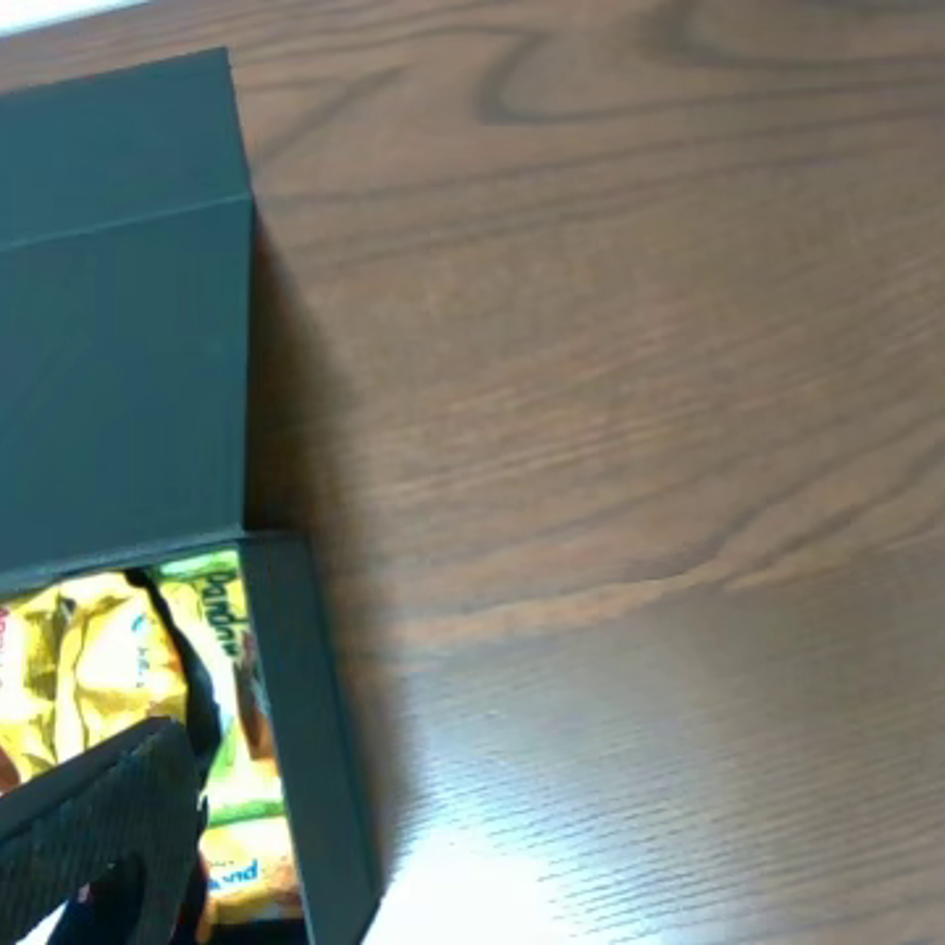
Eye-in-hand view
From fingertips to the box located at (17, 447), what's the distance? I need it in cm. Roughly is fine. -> It measures 35 cm.
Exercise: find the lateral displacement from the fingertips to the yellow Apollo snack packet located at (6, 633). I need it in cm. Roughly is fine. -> Roughly 26 cm left.
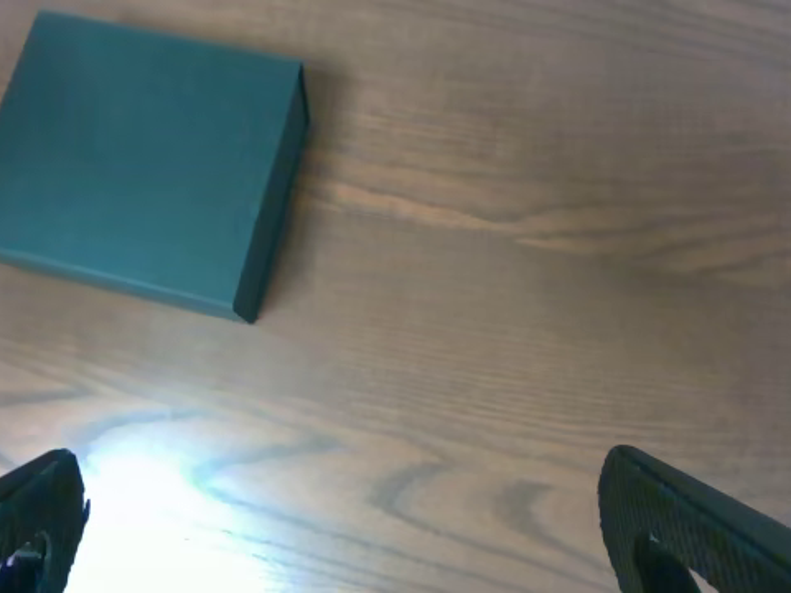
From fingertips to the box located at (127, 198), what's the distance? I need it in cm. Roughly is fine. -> It measures 31 cm.
